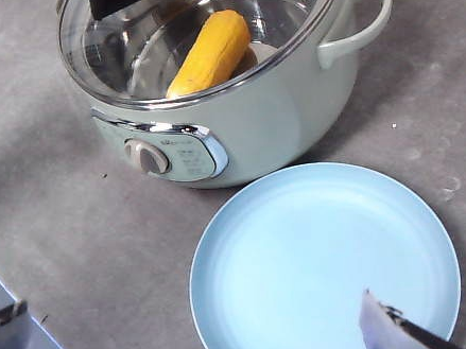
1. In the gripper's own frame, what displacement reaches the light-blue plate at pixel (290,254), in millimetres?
Measured from the fingertips in the gripper's frame, the light-blue plate at pixel (290,254) lies 76 mm to the right, 99 mm down and 249 mm forward.
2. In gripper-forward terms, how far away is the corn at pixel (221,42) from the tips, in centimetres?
32.5 cm ahead.
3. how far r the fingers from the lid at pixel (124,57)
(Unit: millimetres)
Roughly 389 mm.
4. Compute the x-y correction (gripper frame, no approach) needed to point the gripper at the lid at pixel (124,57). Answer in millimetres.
To center the lid at pixel (124,57) on the tool axis, the gripper moves 73 mm to the left and 52 mm up.
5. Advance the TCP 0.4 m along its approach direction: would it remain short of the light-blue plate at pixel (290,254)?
No.
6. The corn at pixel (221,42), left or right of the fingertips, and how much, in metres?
For the corn at pixel (221,42): 0.019 m to the right.
